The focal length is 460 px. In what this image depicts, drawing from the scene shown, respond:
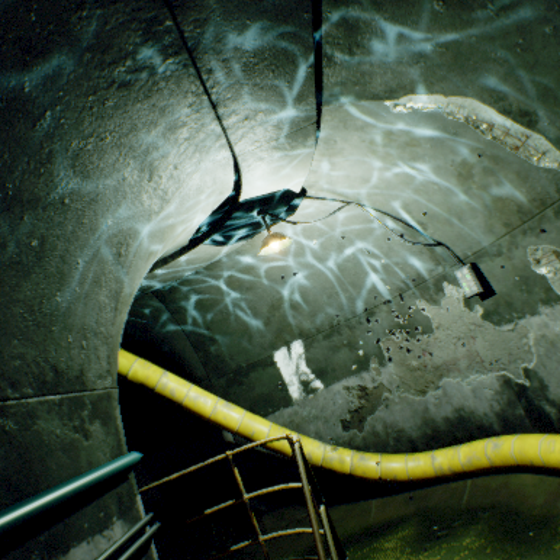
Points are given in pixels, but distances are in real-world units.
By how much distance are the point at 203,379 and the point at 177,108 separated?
6.05 m

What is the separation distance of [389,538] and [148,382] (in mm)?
4245

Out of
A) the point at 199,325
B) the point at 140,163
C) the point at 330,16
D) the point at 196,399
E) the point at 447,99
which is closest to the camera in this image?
the point at 330,16

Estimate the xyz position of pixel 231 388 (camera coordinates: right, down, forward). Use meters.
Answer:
(-0.89, 2.00, 8.54)

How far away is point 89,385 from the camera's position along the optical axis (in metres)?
3.62

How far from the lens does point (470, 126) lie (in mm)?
4221

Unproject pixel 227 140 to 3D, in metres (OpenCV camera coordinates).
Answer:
(-0.47, -1.24, 4.16)

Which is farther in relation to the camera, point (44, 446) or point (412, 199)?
point (412, 199)

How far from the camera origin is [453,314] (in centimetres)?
664

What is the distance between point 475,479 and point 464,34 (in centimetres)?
583

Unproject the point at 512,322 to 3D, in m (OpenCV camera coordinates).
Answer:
(2.92, 0.54, 5.77)

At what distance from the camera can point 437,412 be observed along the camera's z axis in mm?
7223

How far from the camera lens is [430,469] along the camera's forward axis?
6904 millimetres

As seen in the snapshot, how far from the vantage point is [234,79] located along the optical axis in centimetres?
324

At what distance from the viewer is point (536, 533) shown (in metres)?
4.98

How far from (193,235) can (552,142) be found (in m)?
3.96

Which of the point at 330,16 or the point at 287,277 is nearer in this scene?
the point at 330,16

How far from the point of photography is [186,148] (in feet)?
12.7

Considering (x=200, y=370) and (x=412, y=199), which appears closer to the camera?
(x=412, y=199)

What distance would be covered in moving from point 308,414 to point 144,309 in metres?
3.39

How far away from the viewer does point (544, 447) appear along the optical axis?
5.44m

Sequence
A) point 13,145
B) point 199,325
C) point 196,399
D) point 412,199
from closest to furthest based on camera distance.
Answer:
1. point 13,145
2. point 412,199
3. point 196,399
4. point 199,325

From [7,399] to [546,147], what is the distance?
4371 millimetres
